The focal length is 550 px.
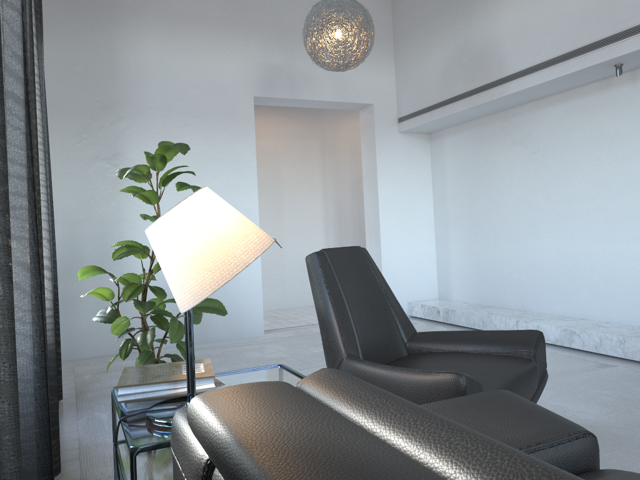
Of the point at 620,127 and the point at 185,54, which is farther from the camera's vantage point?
the point at 185,54

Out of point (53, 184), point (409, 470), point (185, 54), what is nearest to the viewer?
point (409, 470)

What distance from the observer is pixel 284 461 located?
2.13ft

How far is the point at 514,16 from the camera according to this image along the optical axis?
4190 millimetres

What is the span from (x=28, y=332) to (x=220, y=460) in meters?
0.48

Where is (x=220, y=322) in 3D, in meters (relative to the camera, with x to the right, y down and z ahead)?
(-0.86, 0.91, 4.84)

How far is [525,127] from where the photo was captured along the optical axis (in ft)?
15.2

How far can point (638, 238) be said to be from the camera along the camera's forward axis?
148 inches

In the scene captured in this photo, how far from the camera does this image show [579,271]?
13.7 feet

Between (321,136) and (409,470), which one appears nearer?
(409,470)

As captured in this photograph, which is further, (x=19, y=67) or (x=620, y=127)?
(x=620, y=127)

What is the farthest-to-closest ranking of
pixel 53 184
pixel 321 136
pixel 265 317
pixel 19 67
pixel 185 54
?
pixel 321 136
pixel 265 317
pixel 185 54
pixel 53 184
pixel 19 67

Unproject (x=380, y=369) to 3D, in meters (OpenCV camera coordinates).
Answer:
(0.20, 0.50, 1.83)

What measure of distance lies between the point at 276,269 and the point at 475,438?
20.2ft

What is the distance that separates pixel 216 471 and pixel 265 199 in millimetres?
5933

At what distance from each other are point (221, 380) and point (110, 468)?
74 centimetres

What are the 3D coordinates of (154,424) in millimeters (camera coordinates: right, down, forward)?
(-420, 525, 1406)

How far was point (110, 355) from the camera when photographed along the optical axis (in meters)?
4.42

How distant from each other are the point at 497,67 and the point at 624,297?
1955 millimetres

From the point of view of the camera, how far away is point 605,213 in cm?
398

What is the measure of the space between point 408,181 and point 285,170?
1.78 meters

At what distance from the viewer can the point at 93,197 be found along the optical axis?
4455mm

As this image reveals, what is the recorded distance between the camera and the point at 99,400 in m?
3.10
